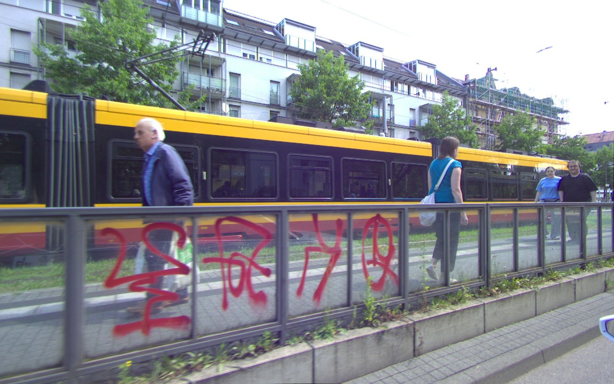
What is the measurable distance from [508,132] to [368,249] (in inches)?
1649

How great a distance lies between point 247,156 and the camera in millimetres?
10420

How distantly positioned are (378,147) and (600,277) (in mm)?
6606

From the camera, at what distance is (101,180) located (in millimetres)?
6658

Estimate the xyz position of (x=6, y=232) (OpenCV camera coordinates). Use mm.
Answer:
(-5556, 679, 5786)

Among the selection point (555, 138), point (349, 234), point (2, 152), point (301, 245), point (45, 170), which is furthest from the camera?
point (555, 138)

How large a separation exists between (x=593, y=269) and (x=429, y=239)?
2.91 meters

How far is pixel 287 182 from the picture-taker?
862cm

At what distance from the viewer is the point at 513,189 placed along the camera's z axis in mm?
14553

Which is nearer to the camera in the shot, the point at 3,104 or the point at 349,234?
the point at 349,234

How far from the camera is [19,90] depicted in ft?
19.5

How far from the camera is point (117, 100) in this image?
677cm

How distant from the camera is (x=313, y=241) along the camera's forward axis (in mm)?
9103

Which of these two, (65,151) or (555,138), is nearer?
(65,151)

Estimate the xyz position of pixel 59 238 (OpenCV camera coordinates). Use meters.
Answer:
(-4.89, 0.83, 6.16)

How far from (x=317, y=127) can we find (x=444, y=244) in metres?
6.58

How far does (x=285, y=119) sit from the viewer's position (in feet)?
29.8

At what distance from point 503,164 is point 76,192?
1561 cm

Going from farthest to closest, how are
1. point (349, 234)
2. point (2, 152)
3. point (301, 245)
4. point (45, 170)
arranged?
point (301, 245)
point (45, 170)
point (2, 152)
point (349, 234)

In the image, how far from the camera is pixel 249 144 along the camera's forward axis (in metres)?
8.02

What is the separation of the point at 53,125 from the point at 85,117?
0.55 metres

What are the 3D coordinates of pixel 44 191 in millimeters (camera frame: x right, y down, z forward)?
(-5118, -45, 6084)

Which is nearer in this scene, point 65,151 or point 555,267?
point 555,267
